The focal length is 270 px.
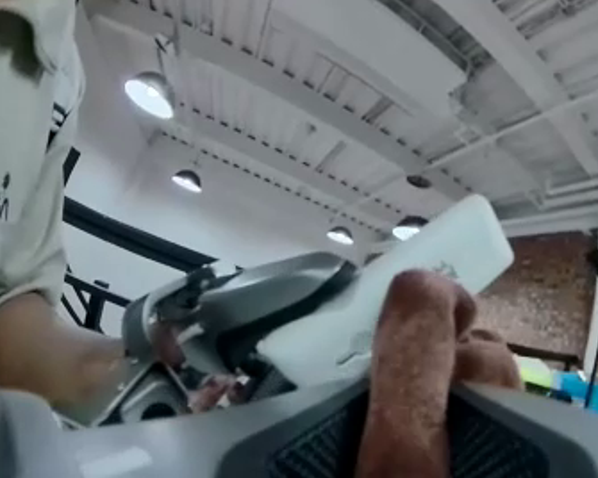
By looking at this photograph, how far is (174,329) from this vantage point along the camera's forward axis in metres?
0.159

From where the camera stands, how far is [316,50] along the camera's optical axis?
2162 mm

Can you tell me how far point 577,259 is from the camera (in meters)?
1.768

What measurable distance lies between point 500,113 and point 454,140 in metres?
0.717

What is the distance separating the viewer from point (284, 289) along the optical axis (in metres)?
0.121

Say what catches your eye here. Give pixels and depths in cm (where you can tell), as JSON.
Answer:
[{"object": "white remote control", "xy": [452, 243], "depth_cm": 11.0}, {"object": "cloth", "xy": [398, 468]}]

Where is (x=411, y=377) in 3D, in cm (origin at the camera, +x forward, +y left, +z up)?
(8.1, -3.6, -4.9)

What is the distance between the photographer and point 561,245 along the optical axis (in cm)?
201.3

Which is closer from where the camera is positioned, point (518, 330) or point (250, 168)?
point (518, 330)

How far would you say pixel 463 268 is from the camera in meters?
0.108

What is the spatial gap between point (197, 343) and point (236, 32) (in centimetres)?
330.2

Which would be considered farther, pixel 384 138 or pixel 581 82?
pixel 384 138

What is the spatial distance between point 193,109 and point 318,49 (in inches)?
120.38

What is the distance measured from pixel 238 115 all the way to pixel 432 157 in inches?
115.15

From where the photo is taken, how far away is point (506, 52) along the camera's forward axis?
1181 mm

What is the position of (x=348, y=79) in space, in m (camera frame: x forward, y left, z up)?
(2.546, -0.403, 1.630)

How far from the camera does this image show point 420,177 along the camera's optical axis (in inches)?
108.26

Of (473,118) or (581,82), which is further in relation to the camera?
(473,118)
